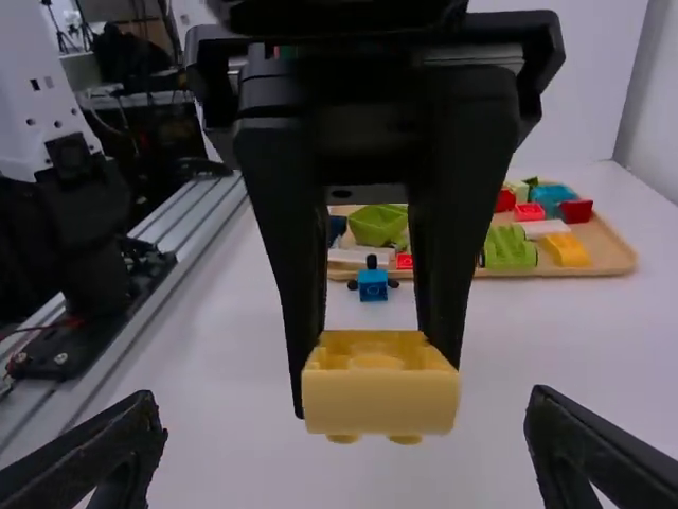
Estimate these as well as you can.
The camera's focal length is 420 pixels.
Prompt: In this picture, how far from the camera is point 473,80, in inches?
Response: 4.0 in

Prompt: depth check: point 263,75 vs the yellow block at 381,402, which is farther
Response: point 263,75

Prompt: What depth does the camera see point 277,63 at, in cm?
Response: 10.5 cm

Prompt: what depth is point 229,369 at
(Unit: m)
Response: 0.399 m

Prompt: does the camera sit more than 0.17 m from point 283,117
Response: nope

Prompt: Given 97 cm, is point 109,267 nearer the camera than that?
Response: yep

